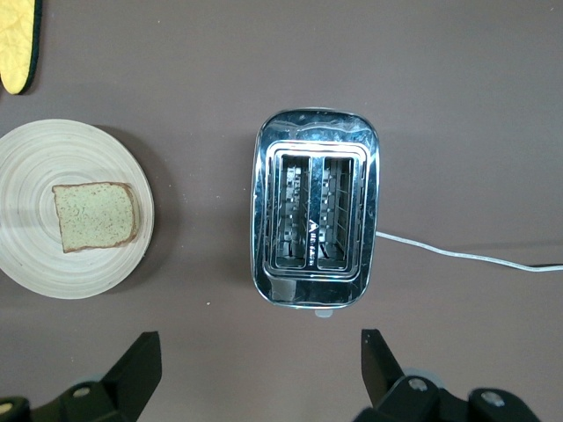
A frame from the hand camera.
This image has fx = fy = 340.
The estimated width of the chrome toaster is 15.4 centimeters.
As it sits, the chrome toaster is 18.5 centimeters tall.
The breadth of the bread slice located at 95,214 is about 13.9 centimeters.
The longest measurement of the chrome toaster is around 24.4 centimeters.
